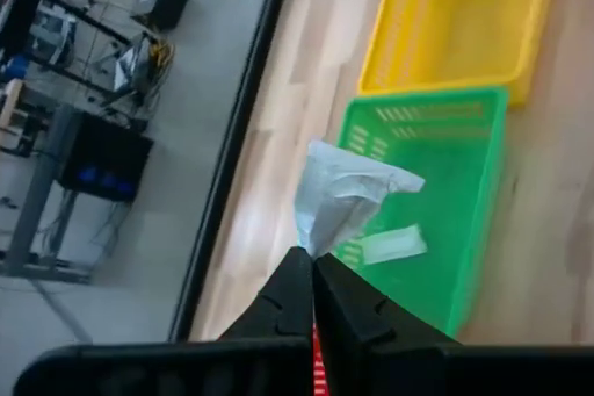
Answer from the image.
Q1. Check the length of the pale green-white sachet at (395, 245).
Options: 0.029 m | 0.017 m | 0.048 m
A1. 0.048 m

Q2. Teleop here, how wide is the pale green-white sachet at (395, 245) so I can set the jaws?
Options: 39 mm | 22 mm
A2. 22 mm

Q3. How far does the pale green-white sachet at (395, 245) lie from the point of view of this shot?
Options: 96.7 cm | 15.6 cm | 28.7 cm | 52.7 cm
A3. 28.7 cm

